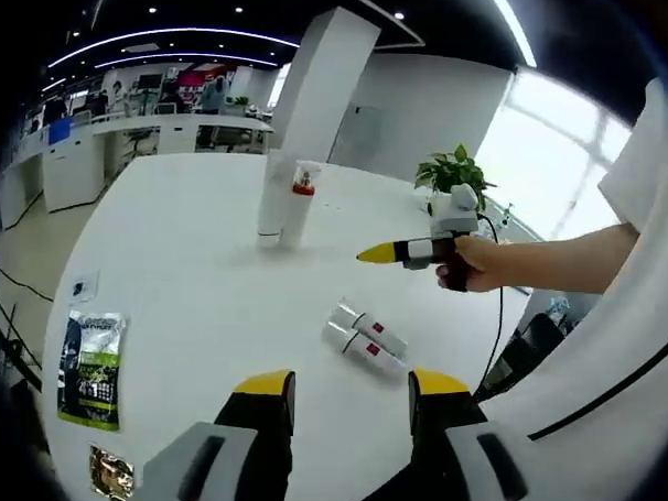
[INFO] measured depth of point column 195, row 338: 0.23 metres
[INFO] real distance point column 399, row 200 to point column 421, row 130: 2.06 metres
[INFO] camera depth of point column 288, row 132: 2.43 metres
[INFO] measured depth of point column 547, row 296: 1.47 metres
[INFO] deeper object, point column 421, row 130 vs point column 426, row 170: point column 421, row 130
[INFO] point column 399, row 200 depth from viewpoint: 1.04 metres
